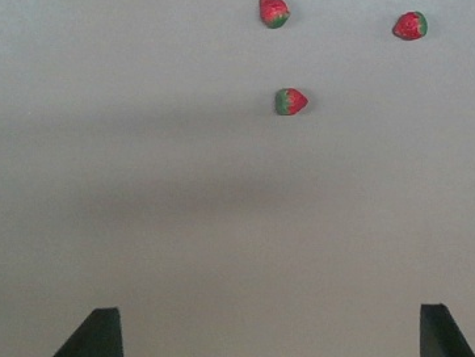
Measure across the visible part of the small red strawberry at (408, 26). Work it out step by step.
Physical size ≈ 3.7 cm
Edges: (394, 26), (427, 26)
Apparent size = 427 - 394 = 33 px
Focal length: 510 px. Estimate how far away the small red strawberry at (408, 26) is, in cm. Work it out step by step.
Depth = focal length · physical size / apparent size = 510 · 3.7 / 33 = 57.2 cm
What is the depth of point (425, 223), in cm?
64.3
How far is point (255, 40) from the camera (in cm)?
59.9
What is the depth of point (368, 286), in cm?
66.2
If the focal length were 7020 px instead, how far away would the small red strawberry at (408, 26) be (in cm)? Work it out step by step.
Depth = focal length · physical size / apparent size = 7020 · 3.7 / 33 = 787.1 cm
